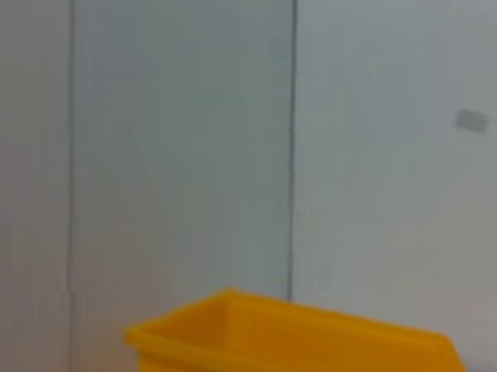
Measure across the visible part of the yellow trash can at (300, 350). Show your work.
Physical span ≈ 22.2 cm
Opposite edges: (137, 350), (454, 350)
Apparent span = 454 - 137 = 317 px
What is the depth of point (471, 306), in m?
0.81
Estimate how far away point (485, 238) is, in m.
0.81
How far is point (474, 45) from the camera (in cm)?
80.9
